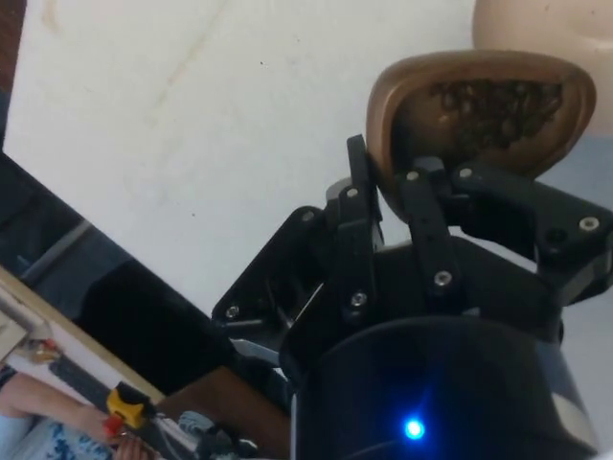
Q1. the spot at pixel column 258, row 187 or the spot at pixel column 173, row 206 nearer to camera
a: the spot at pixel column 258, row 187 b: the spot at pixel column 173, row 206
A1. a

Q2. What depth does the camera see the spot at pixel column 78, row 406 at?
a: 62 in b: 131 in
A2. a

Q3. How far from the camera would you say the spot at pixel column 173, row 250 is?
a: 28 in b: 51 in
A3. a

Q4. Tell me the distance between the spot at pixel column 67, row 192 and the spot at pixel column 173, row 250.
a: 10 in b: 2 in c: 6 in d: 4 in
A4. c

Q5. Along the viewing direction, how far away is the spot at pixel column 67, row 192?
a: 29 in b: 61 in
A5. a

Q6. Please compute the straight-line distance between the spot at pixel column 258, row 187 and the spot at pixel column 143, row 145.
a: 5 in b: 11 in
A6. a

